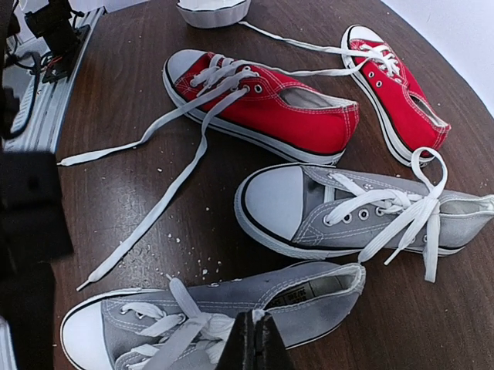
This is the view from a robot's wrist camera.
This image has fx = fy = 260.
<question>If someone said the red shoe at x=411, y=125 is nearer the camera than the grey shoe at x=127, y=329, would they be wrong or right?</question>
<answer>Wrong</answer>
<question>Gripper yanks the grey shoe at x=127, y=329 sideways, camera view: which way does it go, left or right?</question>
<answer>Right</answer>
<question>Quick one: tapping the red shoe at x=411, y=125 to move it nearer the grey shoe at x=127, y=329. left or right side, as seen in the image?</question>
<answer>Right</answer>
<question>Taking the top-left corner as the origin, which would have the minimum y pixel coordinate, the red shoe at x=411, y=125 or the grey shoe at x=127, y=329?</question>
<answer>The red shoe</answer>
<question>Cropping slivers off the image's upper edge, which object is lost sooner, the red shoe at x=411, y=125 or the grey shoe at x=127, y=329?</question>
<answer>The red shoe</answer>
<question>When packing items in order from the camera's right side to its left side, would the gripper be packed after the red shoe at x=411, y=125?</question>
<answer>Yes</answer>
